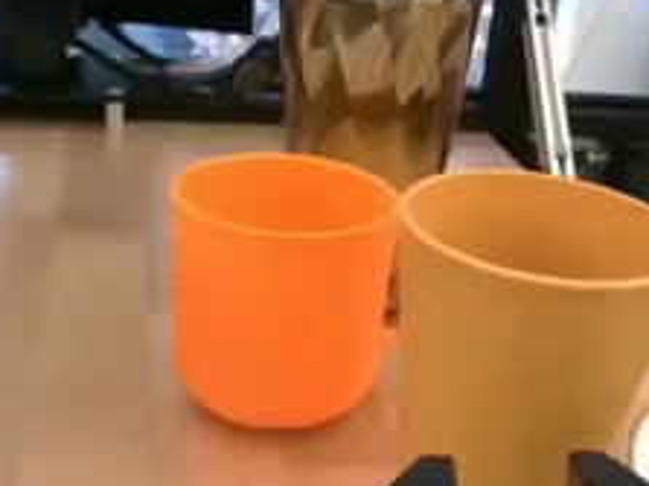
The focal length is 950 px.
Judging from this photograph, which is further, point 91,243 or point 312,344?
point 91,243

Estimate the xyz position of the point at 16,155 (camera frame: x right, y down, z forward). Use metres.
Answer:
(-0.196, -0.054, 0.639)

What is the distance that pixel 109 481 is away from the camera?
0.336 m

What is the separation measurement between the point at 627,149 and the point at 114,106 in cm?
42.8

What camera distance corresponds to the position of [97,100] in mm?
706

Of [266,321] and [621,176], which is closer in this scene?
[266,321]

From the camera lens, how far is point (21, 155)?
2.100 ft

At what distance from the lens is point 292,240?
0.324 metres

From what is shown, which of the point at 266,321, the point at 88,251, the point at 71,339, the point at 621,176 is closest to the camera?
the point at 266,321

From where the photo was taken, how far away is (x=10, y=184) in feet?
1.939

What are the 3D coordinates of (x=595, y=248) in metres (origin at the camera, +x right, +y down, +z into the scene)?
(0.087, 0.002, 0.295)

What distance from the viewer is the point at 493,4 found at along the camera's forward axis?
775 mm

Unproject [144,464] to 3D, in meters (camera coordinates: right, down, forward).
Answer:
(-0.065, 0.081, 0.346)

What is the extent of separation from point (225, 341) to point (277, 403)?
0.112ft

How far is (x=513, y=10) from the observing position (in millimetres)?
761

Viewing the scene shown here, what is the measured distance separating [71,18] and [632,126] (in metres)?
0.459

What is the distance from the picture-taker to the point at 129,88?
72.7 centimetres

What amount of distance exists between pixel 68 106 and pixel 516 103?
0.342 metres

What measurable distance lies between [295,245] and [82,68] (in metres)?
0.473

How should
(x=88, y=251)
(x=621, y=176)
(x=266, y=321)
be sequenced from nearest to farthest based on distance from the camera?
(x=266, y=321), (x=88, y=251), (x=621, y=176)

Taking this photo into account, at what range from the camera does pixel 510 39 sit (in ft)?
2.500
